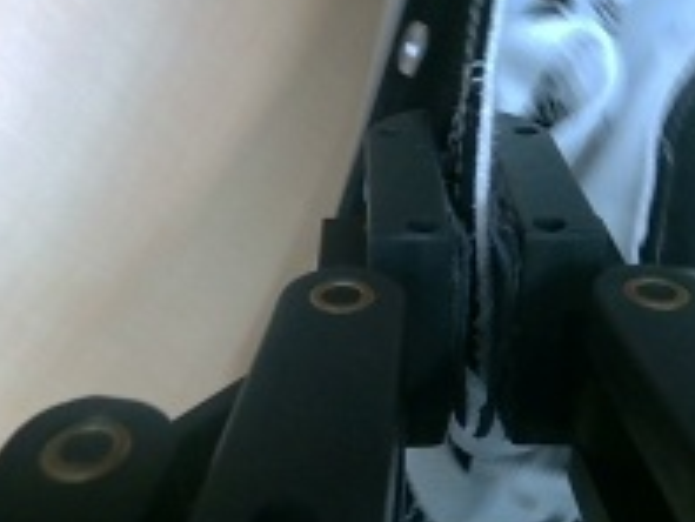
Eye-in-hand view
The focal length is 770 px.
Query: Estimate how far from the lens the point at 40,516 is.
(A) 10.1 cm
(B) 5.7 cm
Result: B
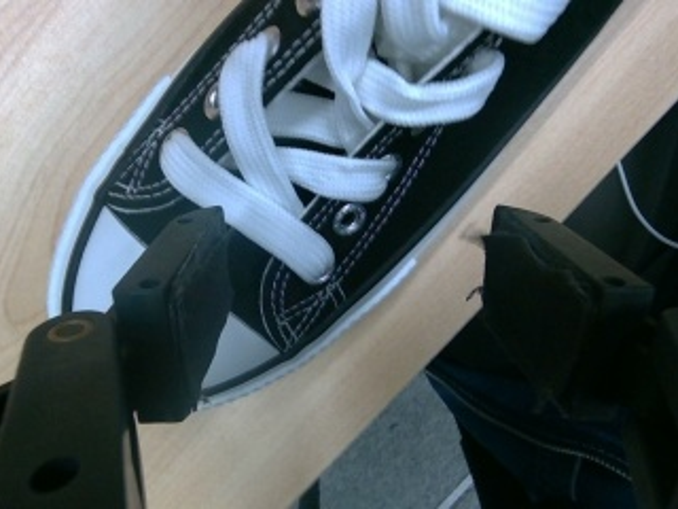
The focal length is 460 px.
Query: Estimate how far from the lens the point at 528,126 is.
(A) 26.6 cm
(B) 16.4 cm
(C) 10.1 cm
Result: B
